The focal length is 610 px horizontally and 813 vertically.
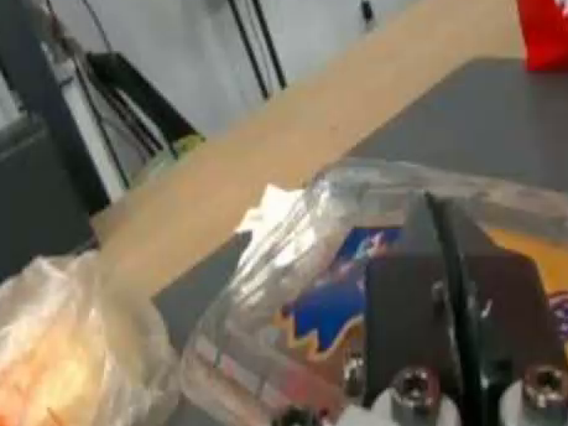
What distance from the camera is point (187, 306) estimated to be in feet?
1.18

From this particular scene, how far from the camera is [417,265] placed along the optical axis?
0.397 ft

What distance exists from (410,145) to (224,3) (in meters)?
2.50

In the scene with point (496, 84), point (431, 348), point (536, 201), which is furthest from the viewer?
point (496, 84)

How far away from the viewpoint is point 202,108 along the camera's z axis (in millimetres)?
2827

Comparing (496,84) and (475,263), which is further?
(496,84)

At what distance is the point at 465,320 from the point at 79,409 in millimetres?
190

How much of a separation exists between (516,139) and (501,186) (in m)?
0.05

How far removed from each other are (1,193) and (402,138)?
1.048 ft

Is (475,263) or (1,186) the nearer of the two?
(475,263)

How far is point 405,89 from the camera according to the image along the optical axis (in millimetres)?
477

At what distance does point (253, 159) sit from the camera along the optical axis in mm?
526

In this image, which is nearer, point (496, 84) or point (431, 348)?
point (431, 348)

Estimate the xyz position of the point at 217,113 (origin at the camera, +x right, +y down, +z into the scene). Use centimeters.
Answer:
(-28.8, -34.1, 285.4)

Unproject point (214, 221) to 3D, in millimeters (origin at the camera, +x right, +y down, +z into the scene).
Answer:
(-48, 5, 456)

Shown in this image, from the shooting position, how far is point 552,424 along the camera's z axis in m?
0.09

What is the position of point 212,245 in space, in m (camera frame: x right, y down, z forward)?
(-0.046, 0.017, 0.420)

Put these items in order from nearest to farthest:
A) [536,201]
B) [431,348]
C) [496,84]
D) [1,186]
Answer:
[431,348]
[536,201]
[496,84]
[1,186]

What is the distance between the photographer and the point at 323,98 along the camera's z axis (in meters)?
0.57

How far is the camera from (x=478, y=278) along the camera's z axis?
0.12 meters

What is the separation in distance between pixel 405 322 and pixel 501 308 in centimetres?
1.9

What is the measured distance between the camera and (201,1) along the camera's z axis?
2.74 metres

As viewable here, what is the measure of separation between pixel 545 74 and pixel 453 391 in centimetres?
31.2
